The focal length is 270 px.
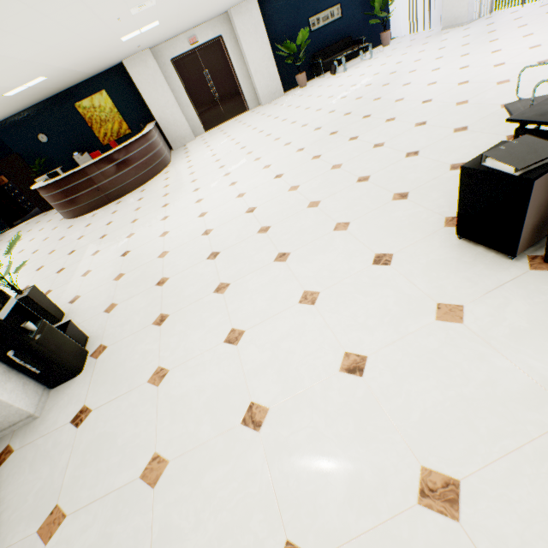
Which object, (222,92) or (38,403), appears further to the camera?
(222,92)

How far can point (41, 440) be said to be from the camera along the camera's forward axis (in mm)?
2355

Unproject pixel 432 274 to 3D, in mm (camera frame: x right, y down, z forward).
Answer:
(1253, 3, 2162)

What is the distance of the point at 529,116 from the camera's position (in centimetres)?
192

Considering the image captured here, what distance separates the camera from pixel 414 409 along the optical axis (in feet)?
5.06

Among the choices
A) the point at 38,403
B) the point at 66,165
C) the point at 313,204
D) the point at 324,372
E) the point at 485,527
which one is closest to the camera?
the point at 485,527

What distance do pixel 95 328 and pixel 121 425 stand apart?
1.63 m

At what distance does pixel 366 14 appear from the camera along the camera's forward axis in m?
10.8

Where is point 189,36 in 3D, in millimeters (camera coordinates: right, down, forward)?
(-2951, -8313, 9586)

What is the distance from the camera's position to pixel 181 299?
315 cm

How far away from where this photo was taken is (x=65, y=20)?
3955mm

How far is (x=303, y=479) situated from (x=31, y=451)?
2381 millimetres

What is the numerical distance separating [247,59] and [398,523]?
12.7 m

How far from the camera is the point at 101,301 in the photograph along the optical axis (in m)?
3.80

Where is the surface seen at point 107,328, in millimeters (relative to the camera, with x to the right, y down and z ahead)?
(-1981, 647, 3260)

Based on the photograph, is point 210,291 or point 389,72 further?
point 389,72

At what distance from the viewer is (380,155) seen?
4.02m

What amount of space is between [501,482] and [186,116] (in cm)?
1275

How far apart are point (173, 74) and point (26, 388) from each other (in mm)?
11251

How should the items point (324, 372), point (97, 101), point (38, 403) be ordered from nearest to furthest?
point (324, 372)
point (38, 403)
point (97, 101)

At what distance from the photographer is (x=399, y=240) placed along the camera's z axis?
2.58 meters

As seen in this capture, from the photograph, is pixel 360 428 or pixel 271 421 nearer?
pixel 360 428

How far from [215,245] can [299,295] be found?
1774 mm
